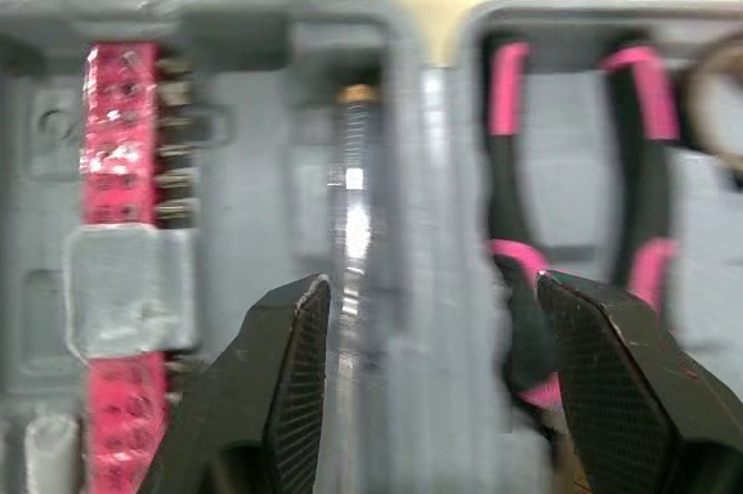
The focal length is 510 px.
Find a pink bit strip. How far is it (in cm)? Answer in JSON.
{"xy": [650, 75], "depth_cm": 13.7}
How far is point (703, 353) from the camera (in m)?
0.13
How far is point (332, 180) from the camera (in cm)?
13.2
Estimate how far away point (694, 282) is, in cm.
13.6
